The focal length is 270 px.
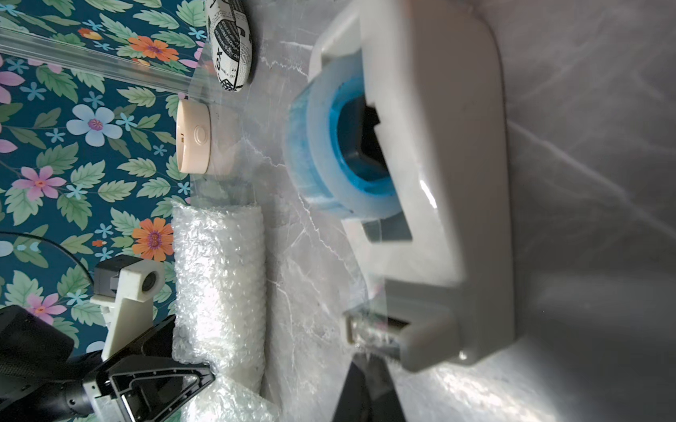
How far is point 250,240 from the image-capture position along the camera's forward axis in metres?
0.25

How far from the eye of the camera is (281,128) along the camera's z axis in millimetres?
257

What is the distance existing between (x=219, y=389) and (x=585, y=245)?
0.966 feet

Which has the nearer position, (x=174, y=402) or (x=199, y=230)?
(x=199, y=230)

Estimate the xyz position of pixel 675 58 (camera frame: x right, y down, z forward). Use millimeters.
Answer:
(83, -35, 60)

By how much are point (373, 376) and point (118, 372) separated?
0.28m

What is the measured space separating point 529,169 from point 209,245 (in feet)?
0.72

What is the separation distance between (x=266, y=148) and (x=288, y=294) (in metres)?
0.14

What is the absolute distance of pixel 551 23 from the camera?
8.2 centimetres

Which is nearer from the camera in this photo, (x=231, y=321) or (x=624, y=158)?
(x=624, y=158)

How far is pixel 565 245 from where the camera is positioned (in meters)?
0.08

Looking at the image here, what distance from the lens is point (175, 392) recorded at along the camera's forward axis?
26.5cm

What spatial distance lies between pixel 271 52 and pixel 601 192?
289 millimetres

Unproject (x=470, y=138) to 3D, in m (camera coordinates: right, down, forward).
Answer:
(0.041, -0.021, 0.080)

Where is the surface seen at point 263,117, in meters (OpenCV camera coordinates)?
(-0.077, -0.093, 0.293)

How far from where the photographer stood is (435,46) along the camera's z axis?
2.99 inches

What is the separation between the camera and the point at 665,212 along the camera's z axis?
0.06m

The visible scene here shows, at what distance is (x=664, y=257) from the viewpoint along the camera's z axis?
6.1 centimetres

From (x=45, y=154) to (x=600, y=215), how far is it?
92.8 cm

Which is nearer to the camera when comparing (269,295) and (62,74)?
(269,295)

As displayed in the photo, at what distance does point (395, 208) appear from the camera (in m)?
0.09

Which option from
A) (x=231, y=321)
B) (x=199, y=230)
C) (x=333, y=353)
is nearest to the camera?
(x=333, y=353)

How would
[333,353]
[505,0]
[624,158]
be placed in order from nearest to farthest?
[624,158], [505,0], [333,353]
